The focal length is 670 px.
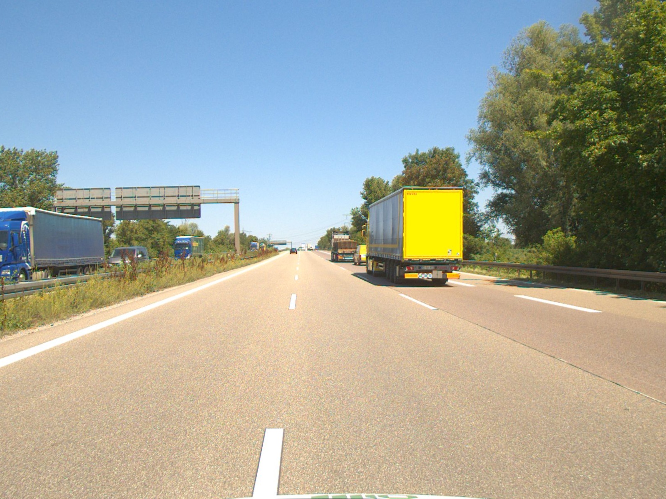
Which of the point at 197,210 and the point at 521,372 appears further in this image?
the point at 197,210

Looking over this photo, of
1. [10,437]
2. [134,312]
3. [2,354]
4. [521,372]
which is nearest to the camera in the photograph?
[10,437]

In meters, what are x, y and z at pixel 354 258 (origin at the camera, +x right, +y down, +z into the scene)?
(2.52, 0.94, 78.09)

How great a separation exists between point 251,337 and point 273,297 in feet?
32.9

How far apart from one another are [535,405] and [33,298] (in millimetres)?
14334

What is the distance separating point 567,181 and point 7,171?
63953mm

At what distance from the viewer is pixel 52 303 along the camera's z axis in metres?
16.2

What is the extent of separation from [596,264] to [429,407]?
27993mm

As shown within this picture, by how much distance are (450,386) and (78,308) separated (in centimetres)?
1272

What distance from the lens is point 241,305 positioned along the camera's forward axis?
750 inches

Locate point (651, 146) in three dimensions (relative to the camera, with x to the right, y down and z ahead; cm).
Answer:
(1213, -375, 2563)

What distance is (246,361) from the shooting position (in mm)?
9366

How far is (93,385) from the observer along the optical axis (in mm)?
7659

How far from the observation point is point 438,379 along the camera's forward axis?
8.00 m

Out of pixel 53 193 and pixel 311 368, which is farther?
pixel 53 193

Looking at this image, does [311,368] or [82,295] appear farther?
[82,295]

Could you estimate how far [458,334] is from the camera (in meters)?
12.4

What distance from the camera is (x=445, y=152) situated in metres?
79.2

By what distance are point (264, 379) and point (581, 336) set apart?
258 inches

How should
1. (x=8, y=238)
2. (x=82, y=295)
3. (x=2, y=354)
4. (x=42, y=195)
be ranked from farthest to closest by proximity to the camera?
(x=42, y=195) → (x=8, y=238) → (x=82, y=295) → (x=2, y=354)

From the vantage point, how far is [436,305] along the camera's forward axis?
19.0 meters

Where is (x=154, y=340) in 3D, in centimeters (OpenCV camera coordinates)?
(-307, 150, 1155)

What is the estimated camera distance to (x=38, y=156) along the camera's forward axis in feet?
243
